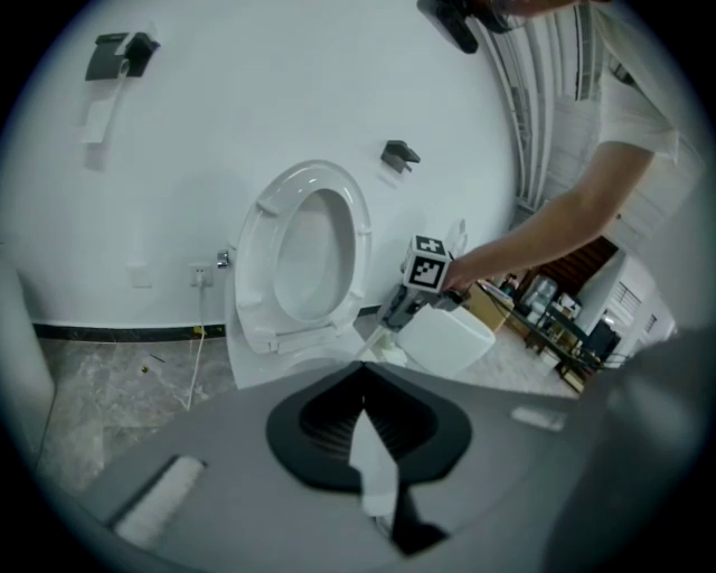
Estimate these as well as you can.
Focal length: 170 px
Need to know the nearer one: the toilet located at 308,251 or the surface at 431,184.
toilet located at 308,251

Which is farther out, the surface at 501,197 or the surface at 391,212?
surface at 501,197

depth from camera for the surface at 486,226
Give it in m.
2.229

